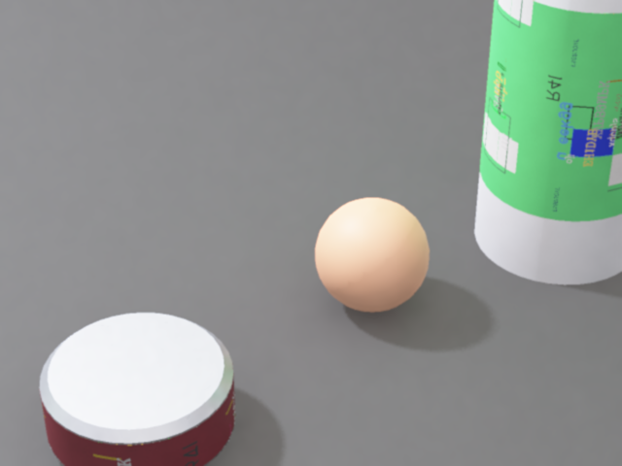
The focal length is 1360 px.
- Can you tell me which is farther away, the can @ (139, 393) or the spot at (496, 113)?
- That would be the spot at (496, 113).
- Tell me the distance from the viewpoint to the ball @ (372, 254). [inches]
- I'd say 25.5 inches.
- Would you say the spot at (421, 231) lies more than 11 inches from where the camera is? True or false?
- True
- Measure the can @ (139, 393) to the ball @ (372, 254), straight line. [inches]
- ~5.3 inches
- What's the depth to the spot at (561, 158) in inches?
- Its depth is about 25.9 inches.
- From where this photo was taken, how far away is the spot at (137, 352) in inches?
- That's 23.8 inches.
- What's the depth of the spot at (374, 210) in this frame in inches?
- Its depth is about 25.9 inches.
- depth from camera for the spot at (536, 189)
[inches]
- About 26.5 inches from the camera.
